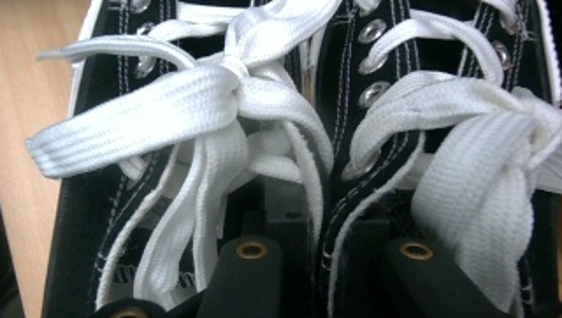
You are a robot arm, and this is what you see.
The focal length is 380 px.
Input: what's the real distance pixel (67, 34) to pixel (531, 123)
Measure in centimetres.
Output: Roughly 35.3 centimetres.
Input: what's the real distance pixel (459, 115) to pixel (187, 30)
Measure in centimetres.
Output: Roughly 9.7 centimetres.
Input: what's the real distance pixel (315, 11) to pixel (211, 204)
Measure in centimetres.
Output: Roughly 6.2 centimetres.
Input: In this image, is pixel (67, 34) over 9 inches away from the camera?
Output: Yes.
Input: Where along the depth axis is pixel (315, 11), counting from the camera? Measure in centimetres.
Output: Roughly 11.0 centimetres.
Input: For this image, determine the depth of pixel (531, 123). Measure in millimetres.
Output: Roughly 84 millimetres.
